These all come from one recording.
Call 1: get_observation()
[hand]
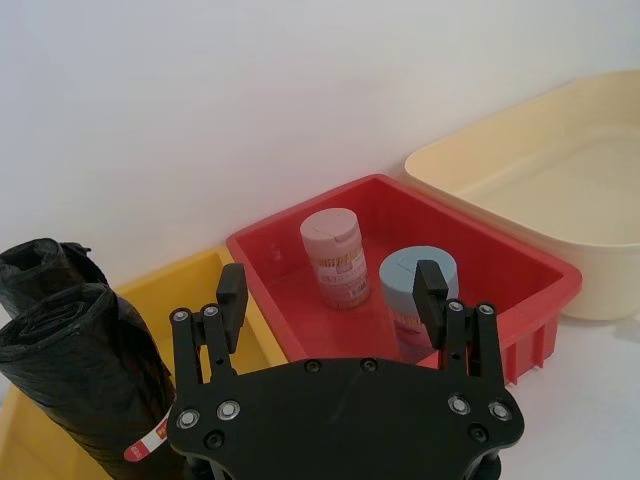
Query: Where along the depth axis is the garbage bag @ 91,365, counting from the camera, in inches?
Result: 6.3 in.
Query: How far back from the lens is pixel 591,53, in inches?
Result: 20.9 in.
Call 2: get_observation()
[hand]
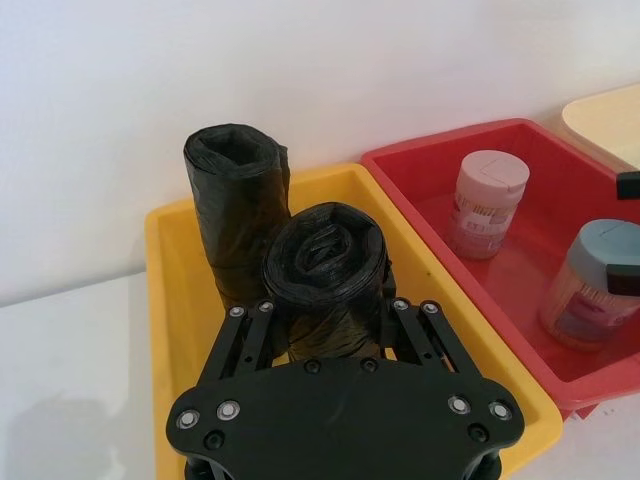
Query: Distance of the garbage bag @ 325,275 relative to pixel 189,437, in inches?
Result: 2.7 in.
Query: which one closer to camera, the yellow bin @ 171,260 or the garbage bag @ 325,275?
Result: The garbage bag.
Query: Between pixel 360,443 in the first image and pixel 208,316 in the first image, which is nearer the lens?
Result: Pixel 360,443 in the first image.
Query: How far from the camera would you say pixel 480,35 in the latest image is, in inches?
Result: 12.8 in.
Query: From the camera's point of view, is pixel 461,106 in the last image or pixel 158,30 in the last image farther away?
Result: Pixel 461,106 in the last image.
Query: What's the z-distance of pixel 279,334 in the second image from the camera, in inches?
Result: 5.9 in.
